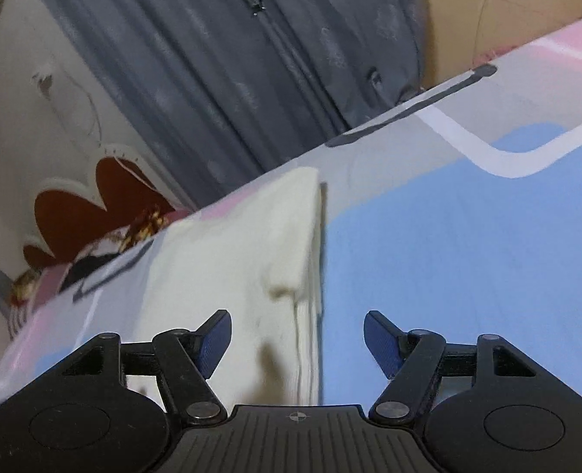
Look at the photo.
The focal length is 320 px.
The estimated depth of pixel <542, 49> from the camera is 28 centimetres.
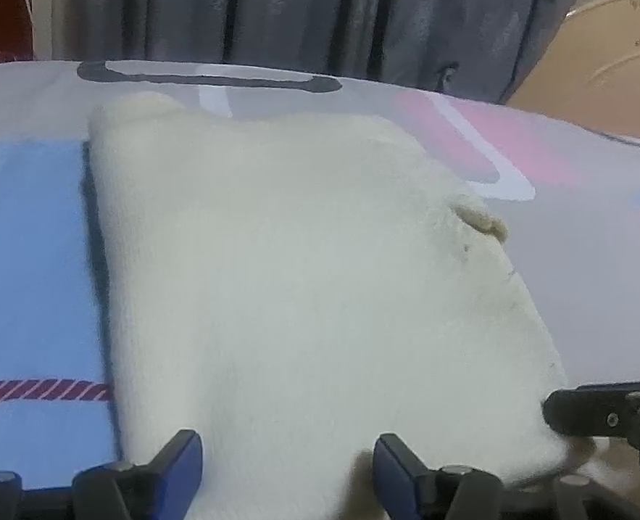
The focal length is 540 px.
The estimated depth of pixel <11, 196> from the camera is 28 centimetres.
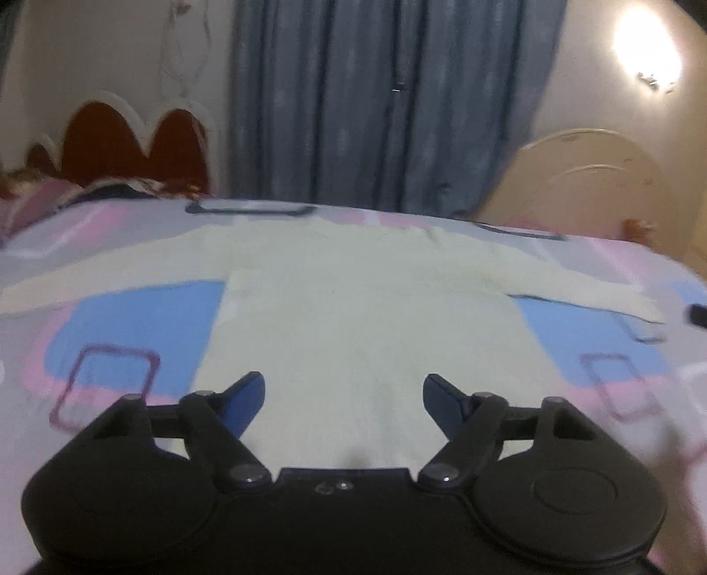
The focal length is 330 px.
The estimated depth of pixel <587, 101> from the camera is 107 centimetres.
